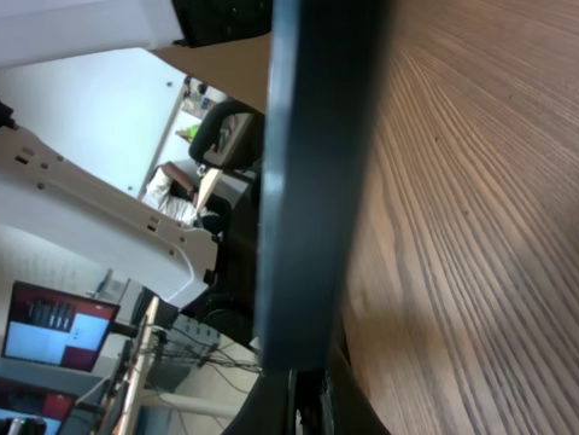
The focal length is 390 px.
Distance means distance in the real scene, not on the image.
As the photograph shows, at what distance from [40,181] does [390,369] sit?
31.6 cm

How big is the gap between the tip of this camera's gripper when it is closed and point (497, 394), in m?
0.213

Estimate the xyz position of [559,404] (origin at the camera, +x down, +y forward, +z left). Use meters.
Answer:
(0.105, 0.211, -0.152)

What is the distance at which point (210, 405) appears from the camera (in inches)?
57.12

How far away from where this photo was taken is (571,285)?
0.742 feet

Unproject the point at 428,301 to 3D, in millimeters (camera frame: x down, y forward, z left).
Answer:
(71, 325, -118)

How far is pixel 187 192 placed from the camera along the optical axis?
7.274ft

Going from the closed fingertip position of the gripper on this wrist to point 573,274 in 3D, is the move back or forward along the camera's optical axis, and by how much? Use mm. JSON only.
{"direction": "forward", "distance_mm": 133}

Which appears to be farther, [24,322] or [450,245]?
[24,322]

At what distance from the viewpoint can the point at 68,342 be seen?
1467mm

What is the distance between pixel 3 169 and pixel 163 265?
0.132 meters

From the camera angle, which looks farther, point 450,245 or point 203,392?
point 203,392

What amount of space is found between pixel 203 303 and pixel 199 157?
130.2 cm

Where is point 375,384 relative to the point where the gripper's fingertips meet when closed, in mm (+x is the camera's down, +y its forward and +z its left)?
(115, 252, -73)

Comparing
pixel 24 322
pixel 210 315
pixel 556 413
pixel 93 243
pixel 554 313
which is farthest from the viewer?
pixel 24 322

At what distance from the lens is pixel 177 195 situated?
2.318 meters

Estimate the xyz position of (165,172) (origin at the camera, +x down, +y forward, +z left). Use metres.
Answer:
(-0.253, 2.218, 0.687)

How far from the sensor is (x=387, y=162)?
0.455 m

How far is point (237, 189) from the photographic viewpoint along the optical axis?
2.212 metres

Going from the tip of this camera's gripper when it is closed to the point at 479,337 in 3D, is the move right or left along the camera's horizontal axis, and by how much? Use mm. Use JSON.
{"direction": "right", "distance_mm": 130}

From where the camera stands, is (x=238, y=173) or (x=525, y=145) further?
(x=238, y=173)

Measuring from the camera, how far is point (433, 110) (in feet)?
1.344

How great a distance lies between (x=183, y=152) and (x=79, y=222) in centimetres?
197.0

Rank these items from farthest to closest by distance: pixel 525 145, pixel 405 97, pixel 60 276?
pixel 60 276, pixel 405 97, pixel 525 145

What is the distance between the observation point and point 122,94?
6.525 feet

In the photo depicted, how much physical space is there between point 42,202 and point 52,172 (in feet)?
0.083

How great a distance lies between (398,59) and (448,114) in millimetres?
170
